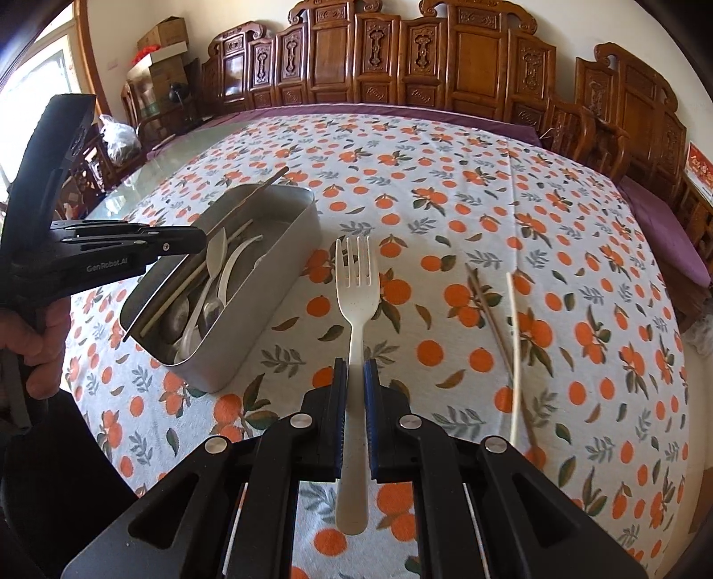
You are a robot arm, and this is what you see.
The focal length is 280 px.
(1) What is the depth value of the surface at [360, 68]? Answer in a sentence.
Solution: I'd say 95.5 centimetres.
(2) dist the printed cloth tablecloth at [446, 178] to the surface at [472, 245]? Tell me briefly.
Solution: About 14.4 centimetres, straight-line.
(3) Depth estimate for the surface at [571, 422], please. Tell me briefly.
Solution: 14.8 centimetres.
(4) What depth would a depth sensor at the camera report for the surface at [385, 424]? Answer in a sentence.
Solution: I'd say 8.0 centimetres.
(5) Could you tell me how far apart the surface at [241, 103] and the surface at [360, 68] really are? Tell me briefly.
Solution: Just about 82.7 centimetres.
